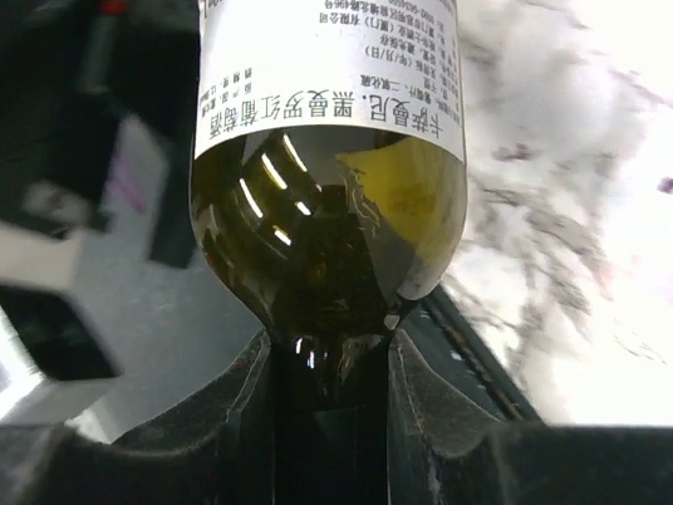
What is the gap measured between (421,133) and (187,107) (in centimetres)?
13.4

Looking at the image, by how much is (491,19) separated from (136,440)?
0.965 ft

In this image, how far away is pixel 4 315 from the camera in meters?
0.147

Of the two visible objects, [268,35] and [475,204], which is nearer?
[268,35]

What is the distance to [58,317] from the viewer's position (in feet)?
0.547

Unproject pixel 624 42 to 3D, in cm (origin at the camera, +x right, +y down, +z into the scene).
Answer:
(14.8, -10.8, 24.7)

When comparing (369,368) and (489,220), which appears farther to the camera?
(489,220)

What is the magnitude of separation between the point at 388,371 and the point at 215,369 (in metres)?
0.418

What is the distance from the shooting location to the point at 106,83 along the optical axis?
16.4 cm

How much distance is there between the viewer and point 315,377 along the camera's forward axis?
4.50 inches

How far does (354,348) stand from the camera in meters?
0.116

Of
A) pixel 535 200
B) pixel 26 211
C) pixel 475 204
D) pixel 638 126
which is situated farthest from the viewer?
pixel 475 204

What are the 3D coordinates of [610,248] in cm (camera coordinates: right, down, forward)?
(15.3, -0.3, 26.6)

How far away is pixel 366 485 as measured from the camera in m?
0.110

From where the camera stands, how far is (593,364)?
0.281m

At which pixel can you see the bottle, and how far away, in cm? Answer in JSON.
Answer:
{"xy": [330, 220], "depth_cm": 10.4}

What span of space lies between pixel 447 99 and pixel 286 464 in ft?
0.305

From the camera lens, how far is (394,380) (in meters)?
0.100
